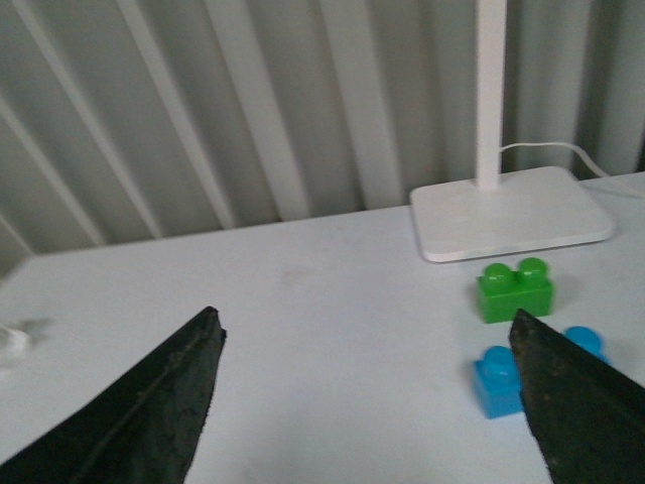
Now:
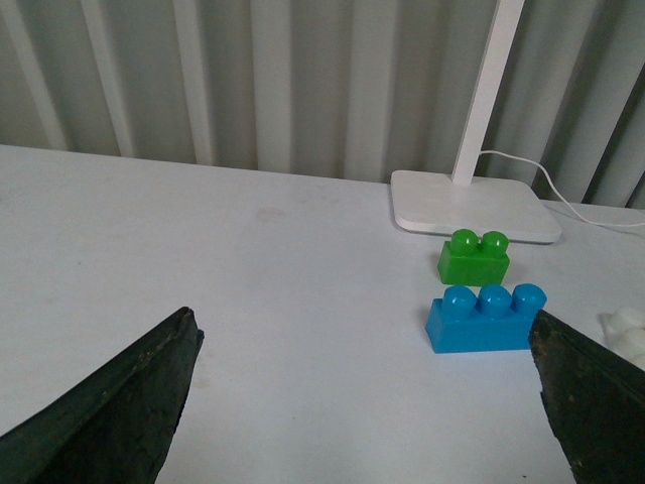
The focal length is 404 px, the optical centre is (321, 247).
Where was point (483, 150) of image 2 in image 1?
[504, 146]
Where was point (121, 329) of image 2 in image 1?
hidden
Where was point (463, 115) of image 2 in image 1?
[473, 113]
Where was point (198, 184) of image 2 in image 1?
[221, 253]
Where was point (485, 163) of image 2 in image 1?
[511, 156]
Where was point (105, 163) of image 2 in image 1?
[135, 251]
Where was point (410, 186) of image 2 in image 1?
[432, 206]
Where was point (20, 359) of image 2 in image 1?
out of view
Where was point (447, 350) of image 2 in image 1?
[499, 414]
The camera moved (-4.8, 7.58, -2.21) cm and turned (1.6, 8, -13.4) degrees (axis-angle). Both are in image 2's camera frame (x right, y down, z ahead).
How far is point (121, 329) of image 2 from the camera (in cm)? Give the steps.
Match in image 1: hidden, so can't triangulate
Depth by eye ≈ 35.9 cm
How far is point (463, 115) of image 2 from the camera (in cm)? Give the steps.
Match in image 1: (473, 113)
Lens distortion: small
With the camera's turn undone = (473, 113) rotated by (-1.6, -8, 13.4) degrees = (435, 161)
Disparity in y = 161 − 115 = 46 px
Pixels from centre = 161 − 247 = -86 px
Depth = (focal length × move down − pixels from centre × move ahead) / disparity = (404 × 7.58 − (-86) × (-2.21)) / 46 = (3062.32 − 190.06) / 46 = 2872.26 / 46 = 62.4 cm
